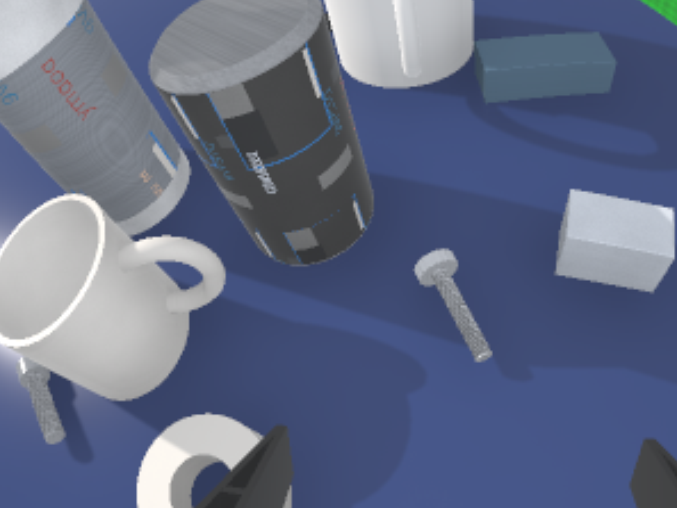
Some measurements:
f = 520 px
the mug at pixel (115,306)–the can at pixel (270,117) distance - 99 mm
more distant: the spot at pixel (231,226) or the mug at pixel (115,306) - the spot at pixel (231,226)
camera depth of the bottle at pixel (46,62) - 198 mm
